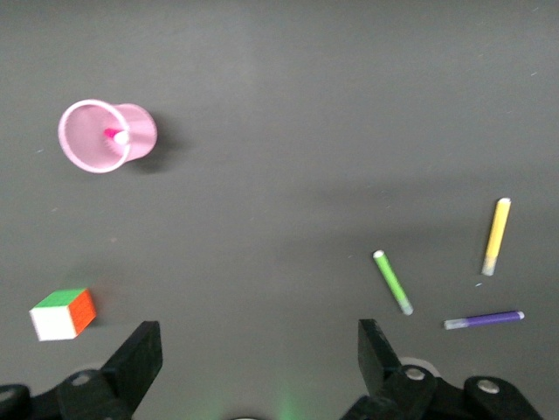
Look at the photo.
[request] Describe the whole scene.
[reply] A plain grey surface holds a pink cup lying on its side with something pink and white inside it, and a cube with green, white and orange faces. Yellow, green and purple markers are scattered on the right. Two black gripper fingers reach in from the bottom edge.
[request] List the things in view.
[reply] Pink cup, cube, three markers, black gripper fingers
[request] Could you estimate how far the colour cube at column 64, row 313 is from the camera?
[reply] Approximately 54.5 cm
